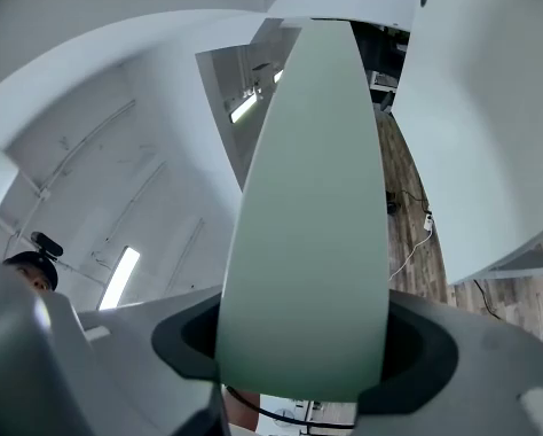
> How far apart are point (x=347, y=249) and point (x=214, y=174) in real space, point to point? A rough figure will do. Use a full sentence.
The distance separating point (x=347, y=249) and point (x=214, y=174) is roughly 235 centimetres.
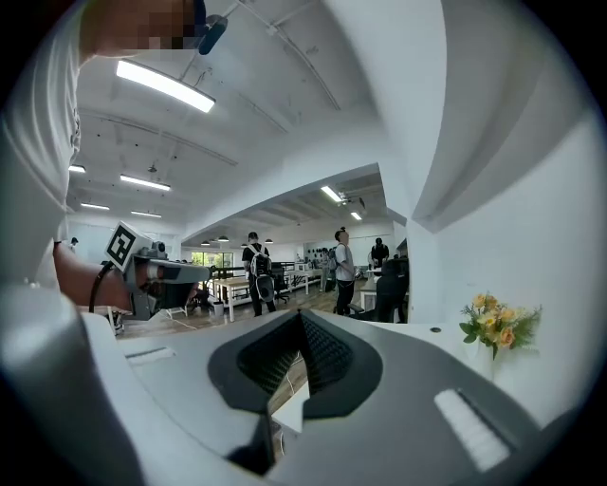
> How far apart are point (x=184, y=182) and point (x=256, y=119) in real space, point to point? A rough figure will do. Use a full sentence.
The distance separating point (x=184, y=182) and point (x=256, y=119) is roughly 303 centimetres.
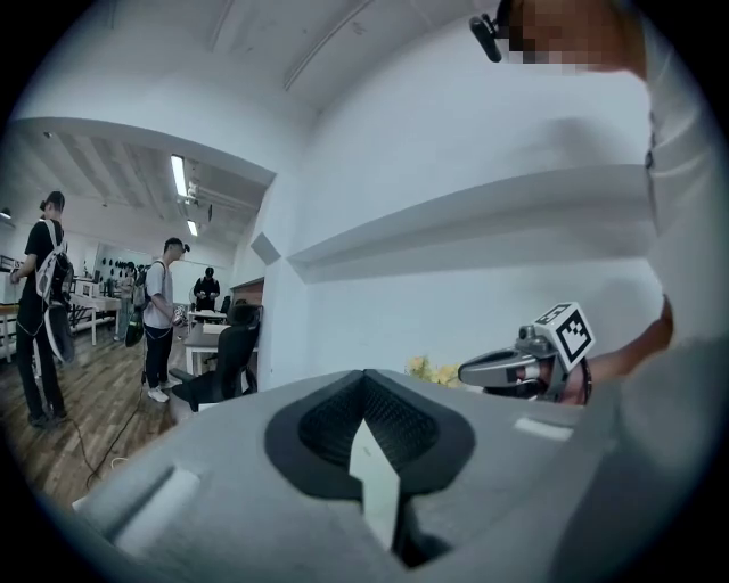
> How far apart are point (x=444, y=290) and point (x=429, y=251) in real space, point to point? A rough figure will do. Use a full sentence.
The distance separating point (x=444, y=290) and point (x=429, y=251) is roughly 15 centimetres.
